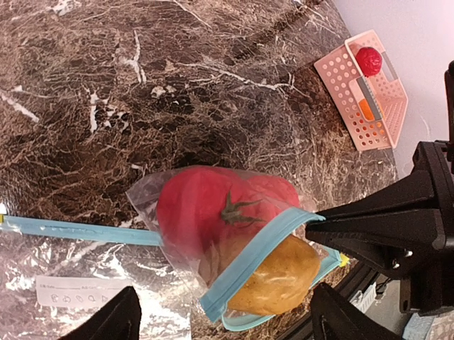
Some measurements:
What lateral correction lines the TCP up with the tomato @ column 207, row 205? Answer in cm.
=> The horizontal offset in the image from the tool tip to the tomato @ column 207, row 205 is 1.2 cm left.
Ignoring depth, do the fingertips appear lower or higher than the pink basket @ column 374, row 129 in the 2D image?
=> The fingertips are lower in the 2D image.
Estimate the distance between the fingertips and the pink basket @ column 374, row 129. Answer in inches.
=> The pink basket @ column 374, row 129 sits 16.1 in from the gripper's fingertips.
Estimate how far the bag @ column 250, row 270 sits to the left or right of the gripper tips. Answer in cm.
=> I need to move sideways to line up with the bag @ column 250, row 270, and the move is 1.1 cm right.
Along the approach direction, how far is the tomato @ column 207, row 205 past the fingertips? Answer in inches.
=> Ignoring sideways offset, the tomato @ column 207, row 205 is ahead of the fingertips along the approach axis by 2.9 in.
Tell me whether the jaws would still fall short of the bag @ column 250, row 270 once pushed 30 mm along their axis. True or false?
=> False.
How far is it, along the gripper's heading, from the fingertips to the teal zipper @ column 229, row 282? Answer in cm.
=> For the fingertips to be even with the teal zipper @ column 229, row 282, the arm must advance 1.5 cm.
